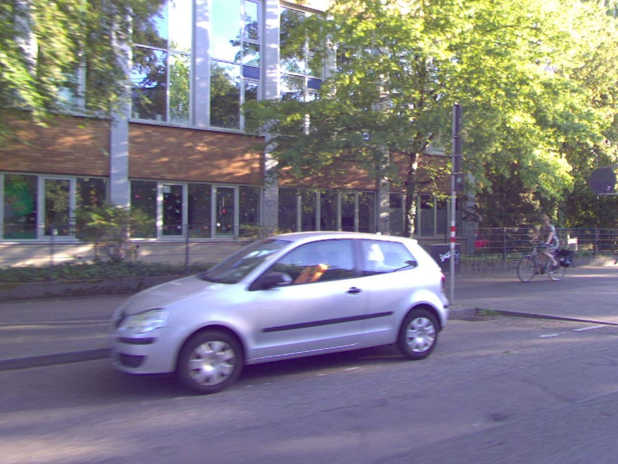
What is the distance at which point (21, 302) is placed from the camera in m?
8.89

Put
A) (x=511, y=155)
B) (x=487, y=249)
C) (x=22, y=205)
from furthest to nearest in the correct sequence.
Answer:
(x=487, y=249) → (x=22, y=205) → (x=511, y=155)

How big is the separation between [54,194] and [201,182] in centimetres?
485

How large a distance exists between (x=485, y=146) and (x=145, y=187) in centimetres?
1262

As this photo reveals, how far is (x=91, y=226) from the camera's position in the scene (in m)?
10.4

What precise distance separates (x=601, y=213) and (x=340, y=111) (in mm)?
13315

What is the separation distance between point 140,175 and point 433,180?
9649 millimetres

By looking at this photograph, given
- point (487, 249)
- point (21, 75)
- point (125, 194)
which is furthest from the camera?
point (487, 249)

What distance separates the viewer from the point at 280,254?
5.03 meters

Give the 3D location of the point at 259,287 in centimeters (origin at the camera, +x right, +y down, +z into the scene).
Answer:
(-48, 53, 477)

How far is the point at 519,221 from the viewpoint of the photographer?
17.5 metres

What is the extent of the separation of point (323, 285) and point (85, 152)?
1081cm

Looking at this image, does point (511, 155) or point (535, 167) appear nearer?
point (511, 155)

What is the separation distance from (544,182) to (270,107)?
318 inches

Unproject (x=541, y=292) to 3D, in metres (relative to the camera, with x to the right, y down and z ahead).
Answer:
(5.08, 1.28, 10.09)

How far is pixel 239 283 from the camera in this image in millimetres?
4689

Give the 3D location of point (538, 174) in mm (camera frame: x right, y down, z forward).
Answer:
(6893, -1650, 13781)

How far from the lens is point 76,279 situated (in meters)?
9.60

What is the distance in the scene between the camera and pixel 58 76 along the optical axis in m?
7.72

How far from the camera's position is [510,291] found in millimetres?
10216

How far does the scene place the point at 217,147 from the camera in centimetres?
1509

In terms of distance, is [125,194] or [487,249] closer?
[125,194]

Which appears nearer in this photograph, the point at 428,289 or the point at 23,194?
the point at 428,289
